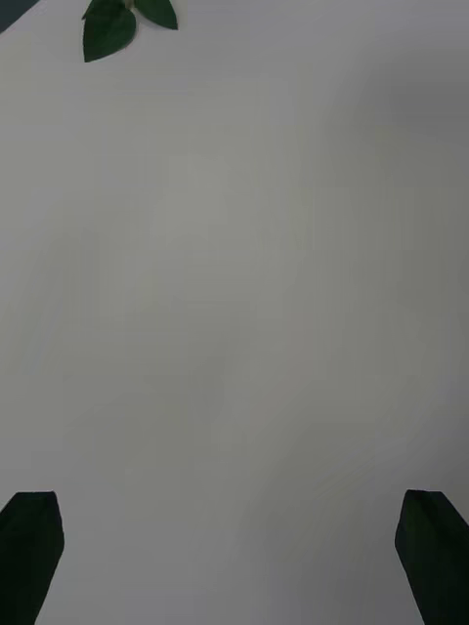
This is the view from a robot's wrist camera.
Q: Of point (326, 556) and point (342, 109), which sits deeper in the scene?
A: In this photo, of point (326, 556) and point (342, 109), the more distant one is point (342, 109).
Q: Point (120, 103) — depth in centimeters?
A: Along the camera's viewing axis, point (120, 103) is 34.3 centimetres out.
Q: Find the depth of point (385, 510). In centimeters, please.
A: The picture puts point (385, 510) at a depth of 22.7 centimetres.
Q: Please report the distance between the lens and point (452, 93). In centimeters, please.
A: Point (452, 93) sits 35.2 centimetres from the camera.
